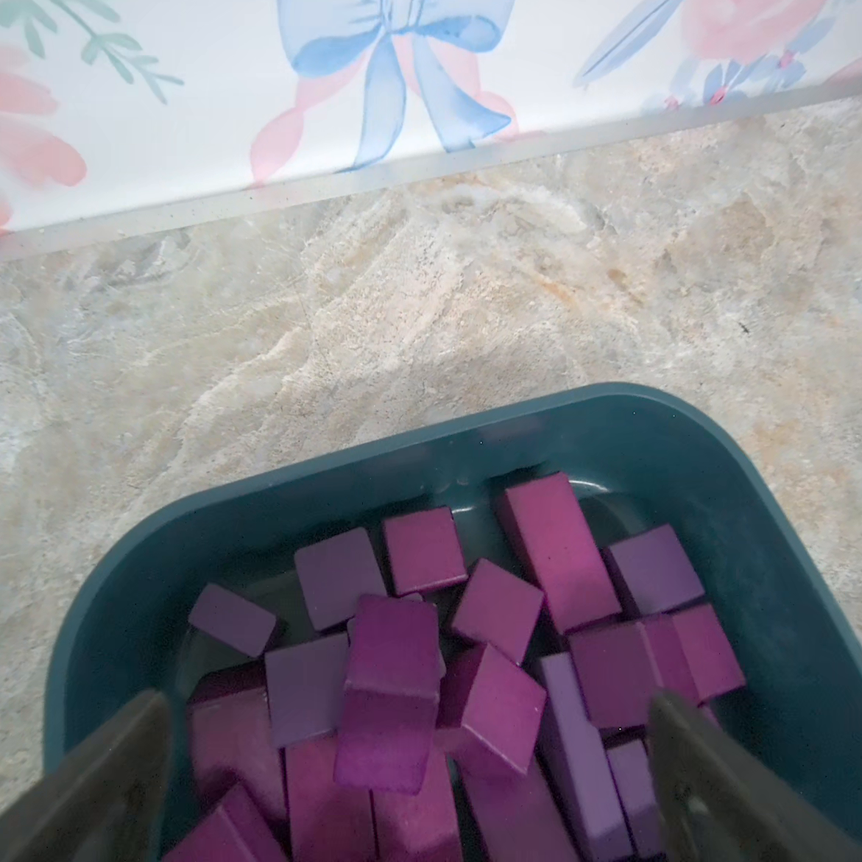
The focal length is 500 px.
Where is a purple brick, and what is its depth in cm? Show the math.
Pixel: (548, 545)
Edges: (528, 566), (593, 538)
Apparent size = sqrt((593 - 528)^2 + (566 - 538)^2) = 71 px
Real size ≈ 3.0 cm
Depth = focal length * real size / apparent size = 500 * 3.0 / 71 = 21.1 cm
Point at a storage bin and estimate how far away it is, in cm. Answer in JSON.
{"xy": [786, 529], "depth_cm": 17.5}
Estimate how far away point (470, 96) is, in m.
0.33
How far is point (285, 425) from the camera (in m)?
0.25
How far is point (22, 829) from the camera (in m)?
0.06
